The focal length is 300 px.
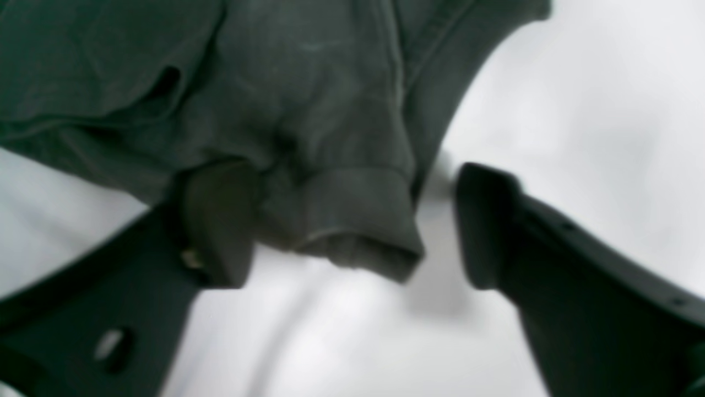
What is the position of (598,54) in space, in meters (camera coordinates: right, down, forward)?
(0.117, -0.069, 0.142)

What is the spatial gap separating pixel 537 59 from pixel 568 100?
0.025m

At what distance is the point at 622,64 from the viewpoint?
0.468 ft

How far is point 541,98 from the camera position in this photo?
146 mm

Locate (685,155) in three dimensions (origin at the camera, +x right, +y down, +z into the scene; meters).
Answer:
(0.164, -0.022, 0.146)

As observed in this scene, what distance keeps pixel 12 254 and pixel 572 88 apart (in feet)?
0.952

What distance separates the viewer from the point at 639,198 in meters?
0.149

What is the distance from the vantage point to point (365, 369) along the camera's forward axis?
0.509 feet

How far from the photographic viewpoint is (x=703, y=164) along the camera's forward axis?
146mm

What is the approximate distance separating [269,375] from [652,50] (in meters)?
0.248

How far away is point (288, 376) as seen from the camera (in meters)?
0.156

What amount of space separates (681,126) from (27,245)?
0.331 m

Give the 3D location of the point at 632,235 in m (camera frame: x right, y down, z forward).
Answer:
(0.140, 0.018, 0.150)

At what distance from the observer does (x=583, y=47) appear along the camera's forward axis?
142mm

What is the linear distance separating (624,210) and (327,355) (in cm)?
16.8

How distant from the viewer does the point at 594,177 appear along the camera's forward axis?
0.150 metres

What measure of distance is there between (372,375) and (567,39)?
190mm

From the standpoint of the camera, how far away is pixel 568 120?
0.147 metres
